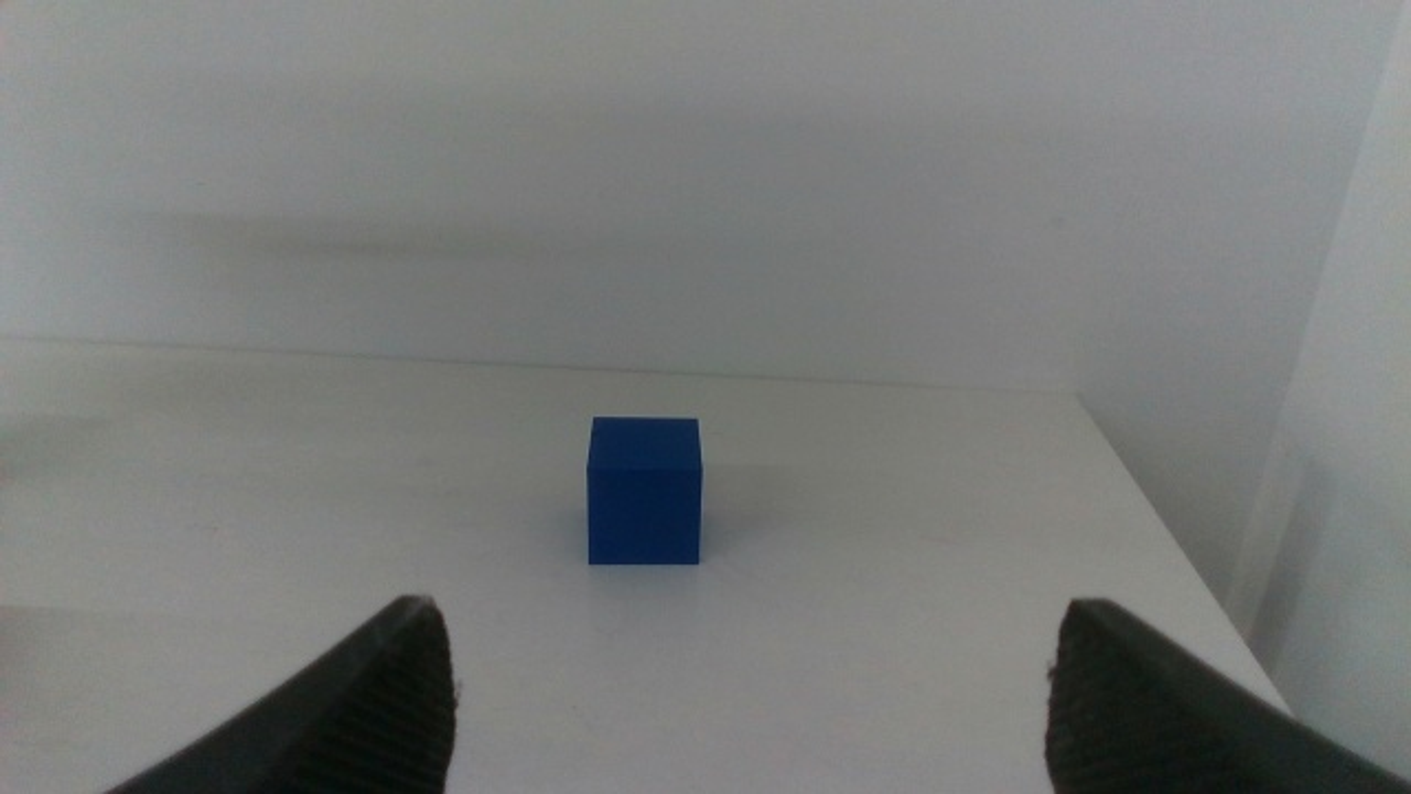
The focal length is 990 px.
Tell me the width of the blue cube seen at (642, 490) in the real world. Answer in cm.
5.0cm

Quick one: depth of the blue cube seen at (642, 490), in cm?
43.5cm

